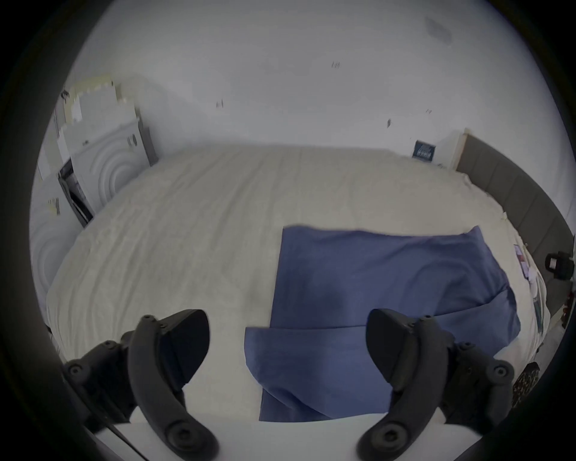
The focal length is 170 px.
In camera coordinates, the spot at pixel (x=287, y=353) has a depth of 19.3 centimeters.
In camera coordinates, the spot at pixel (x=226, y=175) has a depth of 55.8 centimeters.
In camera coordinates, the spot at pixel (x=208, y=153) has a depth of 79.3 centimeters.
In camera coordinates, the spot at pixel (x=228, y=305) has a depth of 24.2 centimeters.
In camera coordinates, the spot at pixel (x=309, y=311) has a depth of 23.5 centimeters.
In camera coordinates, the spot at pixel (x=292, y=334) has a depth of 21.2 centimeters.
